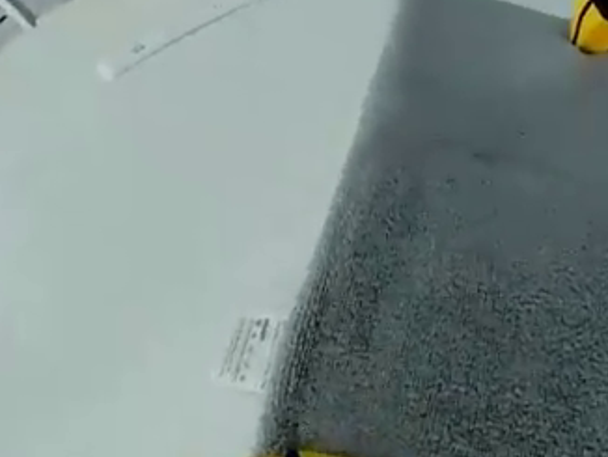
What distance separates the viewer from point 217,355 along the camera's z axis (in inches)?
5.71

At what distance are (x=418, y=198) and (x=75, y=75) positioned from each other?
0.38 metres

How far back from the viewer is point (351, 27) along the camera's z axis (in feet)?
0.89

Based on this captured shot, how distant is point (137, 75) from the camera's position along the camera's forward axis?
0.980 feet

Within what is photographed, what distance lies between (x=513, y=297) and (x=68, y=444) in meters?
0.19

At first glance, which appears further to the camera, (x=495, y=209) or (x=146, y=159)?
(x=146, y=159)

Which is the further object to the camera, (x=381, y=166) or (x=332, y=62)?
(x=332, y=62)

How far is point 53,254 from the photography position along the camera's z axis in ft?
0.65

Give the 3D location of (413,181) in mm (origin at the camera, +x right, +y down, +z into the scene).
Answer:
(43, -19, 154)

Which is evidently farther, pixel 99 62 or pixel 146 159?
pixel 99 62

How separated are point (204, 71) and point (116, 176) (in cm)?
10.5

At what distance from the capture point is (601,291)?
4.54 inches

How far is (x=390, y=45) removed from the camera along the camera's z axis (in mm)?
226

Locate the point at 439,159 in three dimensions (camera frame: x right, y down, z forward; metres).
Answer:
(0.056, -0.030, 0.159)

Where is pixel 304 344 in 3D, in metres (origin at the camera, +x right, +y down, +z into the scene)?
(0.000, 0.037, 0.124)

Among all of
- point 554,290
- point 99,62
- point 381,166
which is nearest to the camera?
point 554,290

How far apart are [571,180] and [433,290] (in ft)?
0.28

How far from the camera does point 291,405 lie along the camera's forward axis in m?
0.11

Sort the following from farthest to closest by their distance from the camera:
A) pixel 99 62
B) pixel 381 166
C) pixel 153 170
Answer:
pixel 99 62
pixel 153 170
pixel 381 166

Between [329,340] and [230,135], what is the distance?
140mm

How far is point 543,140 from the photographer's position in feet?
0.52

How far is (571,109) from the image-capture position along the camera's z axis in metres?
0.17

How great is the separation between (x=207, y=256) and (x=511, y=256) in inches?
4.96
